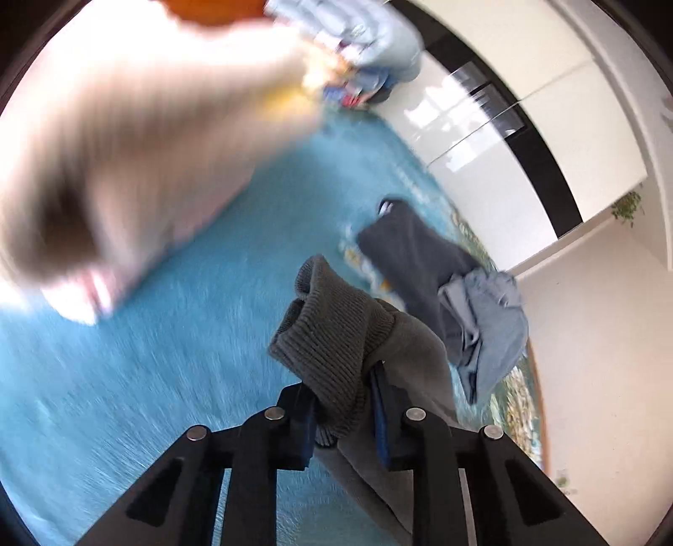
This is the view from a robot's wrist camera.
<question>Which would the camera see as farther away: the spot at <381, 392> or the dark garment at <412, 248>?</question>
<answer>dark garment at <412, 248></answer>
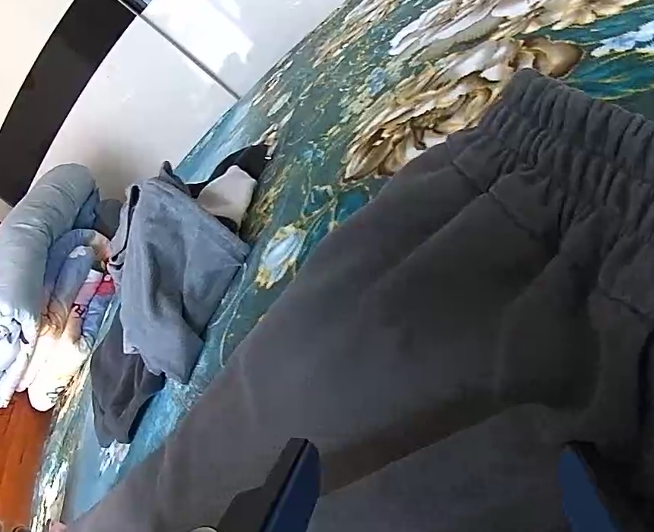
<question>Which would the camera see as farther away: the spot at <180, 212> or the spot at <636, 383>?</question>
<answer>spot at <180, 212></answer>
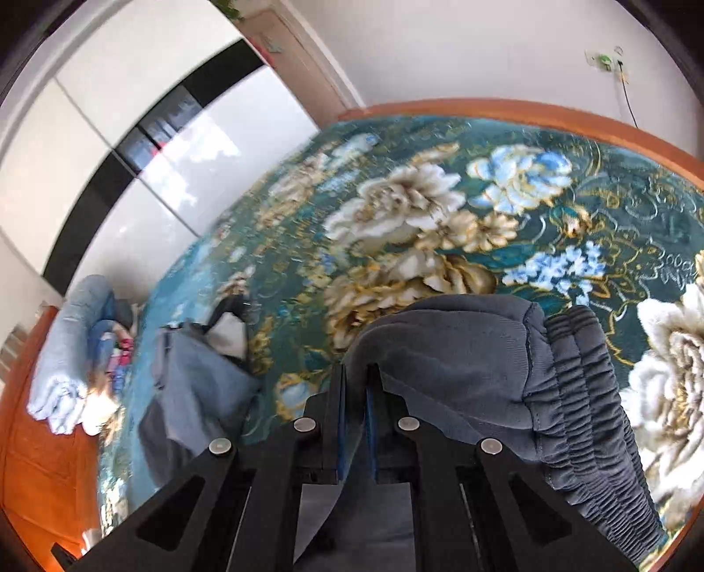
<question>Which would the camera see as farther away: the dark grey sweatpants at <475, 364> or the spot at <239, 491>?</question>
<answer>dark grey sweatpants at <475, 364></answer>
